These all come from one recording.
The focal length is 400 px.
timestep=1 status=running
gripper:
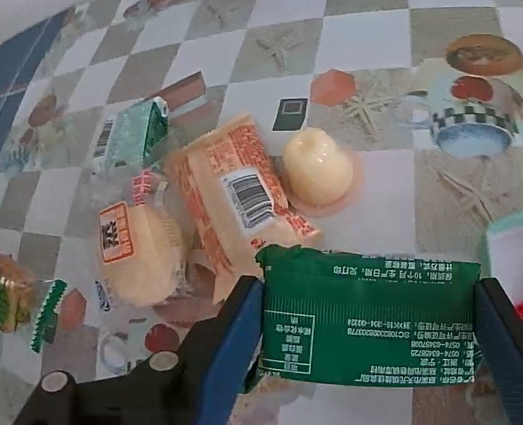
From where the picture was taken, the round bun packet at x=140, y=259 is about 21 centimetres away.
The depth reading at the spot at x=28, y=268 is 31 centimetres.
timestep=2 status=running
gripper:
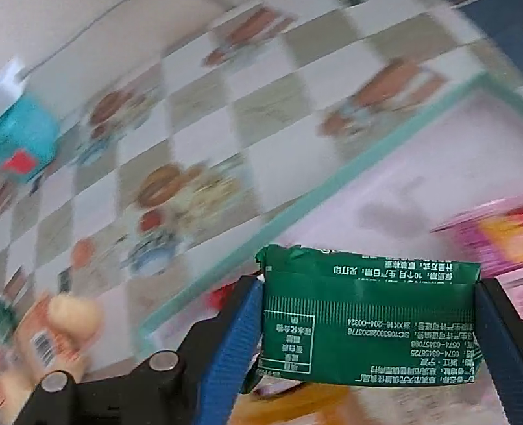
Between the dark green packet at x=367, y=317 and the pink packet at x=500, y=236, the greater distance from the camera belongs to the pink packet.
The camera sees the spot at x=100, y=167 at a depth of 40 centimetres.
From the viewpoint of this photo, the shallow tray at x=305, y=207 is 24 centimetres away.
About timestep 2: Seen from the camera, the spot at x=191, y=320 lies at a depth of 27 centimetres.
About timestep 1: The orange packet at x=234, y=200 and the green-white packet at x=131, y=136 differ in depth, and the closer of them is the orange packet.
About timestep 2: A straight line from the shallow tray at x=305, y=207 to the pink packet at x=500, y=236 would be 12 centimetres long.
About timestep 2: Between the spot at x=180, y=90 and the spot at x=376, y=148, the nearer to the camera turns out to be the spot at x=376, y=148.
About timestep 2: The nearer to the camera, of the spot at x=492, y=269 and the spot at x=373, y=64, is the spot at x=492, y=269.
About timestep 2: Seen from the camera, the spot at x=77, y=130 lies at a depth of 46 centimetres.
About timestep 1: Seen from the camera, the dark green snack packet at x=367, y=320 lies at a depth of 11 centimetres.
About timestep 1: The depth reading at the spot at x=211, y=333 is 9 centimetres.
